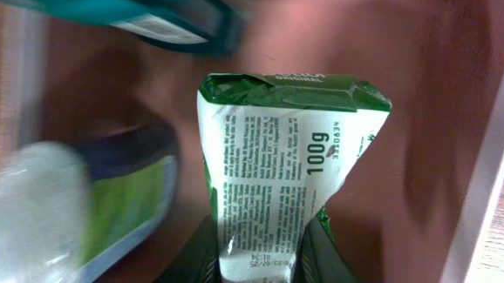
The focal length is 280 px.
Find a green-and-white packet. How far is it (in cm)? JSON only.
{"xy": [291, 124], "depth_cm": 6.6}
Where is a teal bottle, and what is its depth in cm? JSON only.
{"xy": [144, 1], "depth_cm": 9.7}
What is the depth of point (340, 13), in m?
0.175
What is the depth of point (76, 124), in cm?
16.6
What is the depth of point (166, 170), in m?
0.184
